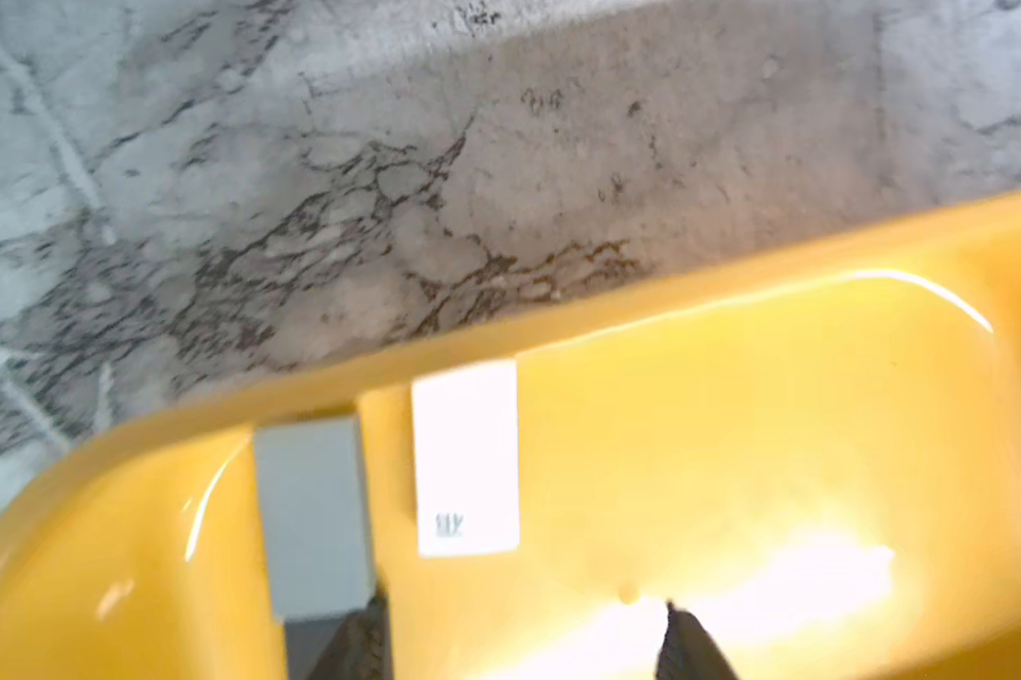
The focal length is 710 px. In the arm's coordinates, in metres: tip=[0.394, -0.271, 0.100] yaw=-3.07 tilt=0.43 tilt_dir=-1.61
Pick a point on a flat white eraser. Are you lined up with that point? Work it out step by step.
Flat white eraser: pixel (463, 453)
Where the gripper would land: (490, 460)
Gap right in the picture ~ -0.006 m
Gap up in the picture ~ 0.001 m
Picture right, in the arm's axes = (cos(yaw), sin(yaw)) = (cos(-3.07), sin(-3.07)) = (-0.997, -0.072)
Picture up, in the arm's axes = (-sin(yaw), cos(yaw)) = (0.072, -0.997)
Move = gap right * picture right + gap up * picture up = -0.006 * (-0.997, -0.072) + 0.001 * (0.072, -0.997) = (0.006, -0.001) m
Goal = tip + move = (0.394, -0.271) + (0.006, -0.001) = (0.400, -0.272) m
Length of the move = sqrt(0.006**2 + (-0.001)**2) = 0.006 m
Lined up (within 0.02 m)? 0.006 < 0.02, so yes
